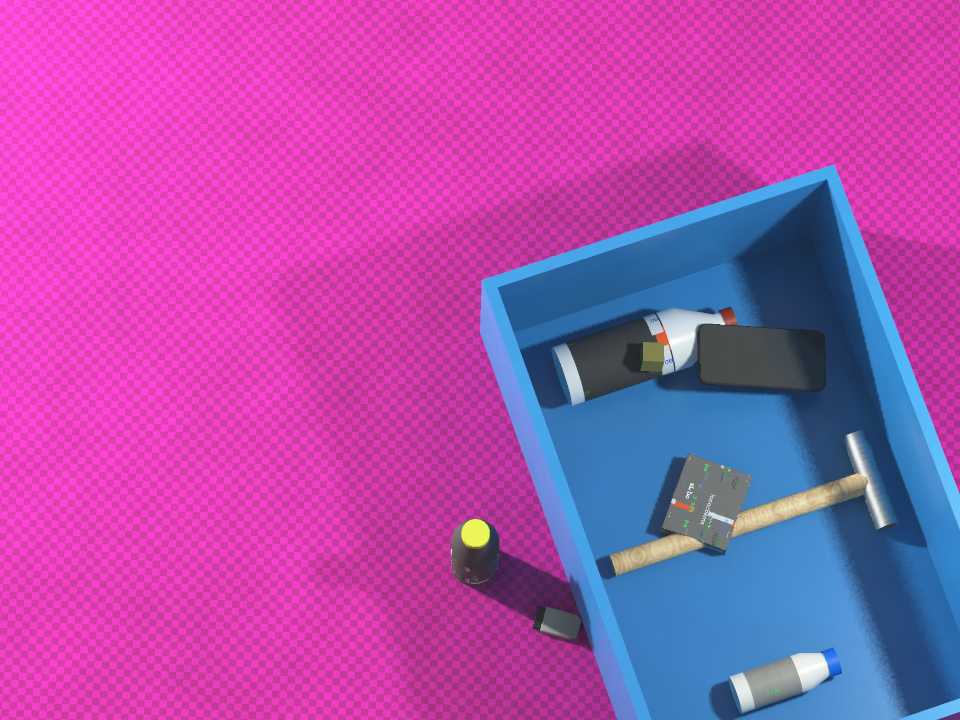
<question>Using depth, how far is pixel (x=893, y=525) from pixel (x=777, y=686)?</question>
<answer>~0.8 ft.</answer>
<question>From the camera, how far is the cube at (x=652, y=356)?</question>
<answer>~15.1 ft.</answer>
<question>28 ft: is the bottle at (x=621, y=349) farther than that from the camera?</question>
<answer>No.</answer>
<question>How far is the bottle at (x=621, y=349) away from the hammer at (x=784, y=509)?</question>
<answer>~0.8 ft.</answer>
<question>Next, the distance between the cube at (x=652, y=356) and pixel (x=36, y=287).</question>
<answer>~2.3 ft.</answer>
<question>What depth would a depth sensor at the camera report for the hammer at (x=784, y=509)?</question>
<answer>~15.2 ft.</answer>
<question>Between pixel (x=264, y=423) and pixel (x=754, y=626), how far is it?</question>
<answer>~1.9 ft.</answer>
